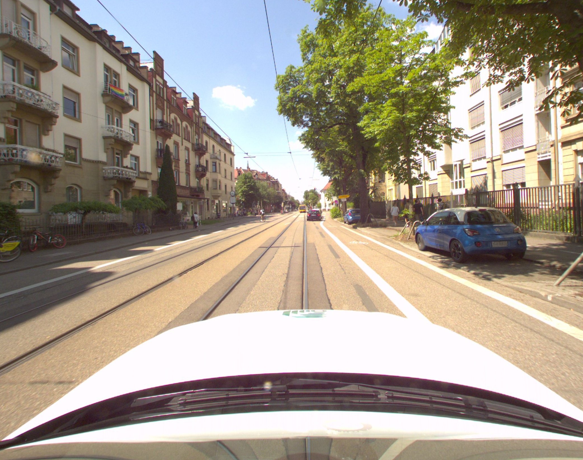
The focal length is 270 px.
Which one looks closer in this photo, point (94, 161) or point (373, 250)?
point (373, 250)

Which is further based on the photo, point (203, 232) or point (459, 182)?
point (459, 182)

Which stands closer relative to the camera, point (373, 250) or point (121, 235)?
point (373, 250)

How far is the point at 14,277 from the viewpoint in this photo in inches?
299

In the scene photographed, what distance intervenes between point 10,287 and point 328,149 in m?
22.3

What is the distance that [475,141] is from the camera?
22.4 metres

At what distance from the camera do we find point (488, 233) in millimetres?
6894

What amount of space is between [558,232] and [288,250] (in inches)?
380

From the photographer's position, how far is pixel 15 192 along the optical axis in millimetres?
18901

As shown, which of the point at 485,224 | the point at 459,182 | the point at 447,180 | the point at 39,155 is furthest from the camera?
the point at 447,180

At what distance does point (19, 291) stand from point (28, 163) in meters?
14.6

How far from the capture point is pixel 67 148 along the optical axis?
22430 millimetres

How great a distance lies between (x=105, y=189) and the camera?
76.5 ft

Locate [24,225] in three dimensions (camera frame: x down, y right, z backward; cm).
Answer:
(-23, -1037, -1101)

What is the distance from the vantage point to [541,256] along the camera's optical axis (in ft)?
23.8

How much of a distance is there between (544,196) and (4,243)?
26078mm

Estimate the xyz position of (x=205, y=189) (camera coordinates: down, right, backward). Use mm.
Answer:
(-7105, -14844, -47596)

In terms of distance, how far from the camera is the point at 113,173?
2438cm

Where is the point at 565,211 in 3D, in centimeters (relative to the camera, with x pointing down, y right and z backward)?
(-63, 956, -915)

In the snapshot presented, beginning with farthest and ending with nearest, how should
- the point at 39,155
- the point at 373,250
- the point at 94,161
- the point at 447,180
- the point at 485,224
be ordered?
the point at 447,180 → the point at 94,161 → the point at 39,155 → the point at 373,250 → the point at 485,224

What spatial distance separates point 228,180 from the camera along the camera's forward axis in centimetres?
6188

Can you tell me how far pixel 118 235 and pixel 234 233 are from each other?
6745 mm

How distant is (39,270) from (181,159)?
32.8m
